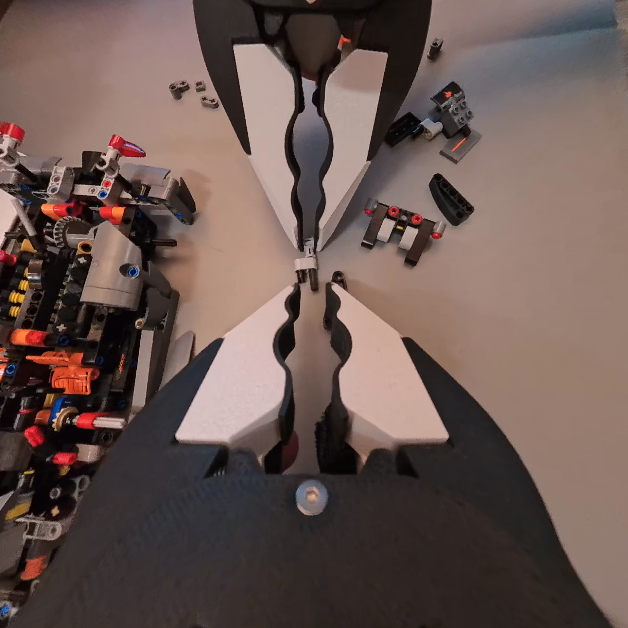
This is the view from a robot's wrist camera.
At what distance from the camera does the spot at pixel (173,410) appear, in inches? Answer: Maybe 2.7 inches.
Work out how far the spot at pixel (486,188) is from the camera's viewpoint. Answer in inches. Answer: Maybe 7.7 inches.
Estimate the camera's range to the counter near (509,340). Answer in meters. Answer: That's 0.167 meters.
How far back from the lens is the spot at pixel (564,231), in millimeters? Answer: About 184 millimeters from the camera.
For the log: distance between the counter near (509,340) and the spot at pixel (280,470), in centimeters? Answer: ~16.2 centimeters
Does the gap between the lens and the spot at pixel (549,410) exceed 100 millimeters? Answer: Yep
